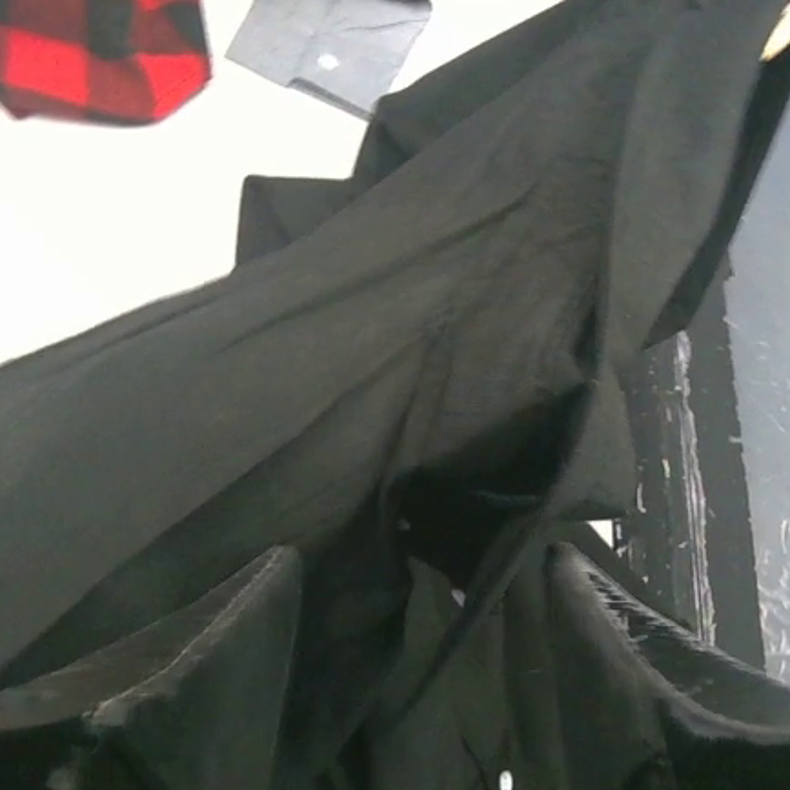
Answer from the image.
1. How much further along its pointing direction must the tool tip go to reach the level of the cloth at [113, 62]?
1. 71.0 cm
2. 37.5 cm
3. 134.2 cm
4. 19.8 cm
2
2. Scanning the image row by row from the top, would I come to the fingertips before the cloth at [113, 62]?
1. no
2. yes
1
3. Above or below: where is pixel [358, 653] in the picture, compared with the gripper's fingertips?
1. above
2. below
2
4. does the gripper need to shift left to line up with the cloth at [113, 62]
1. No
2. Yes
2
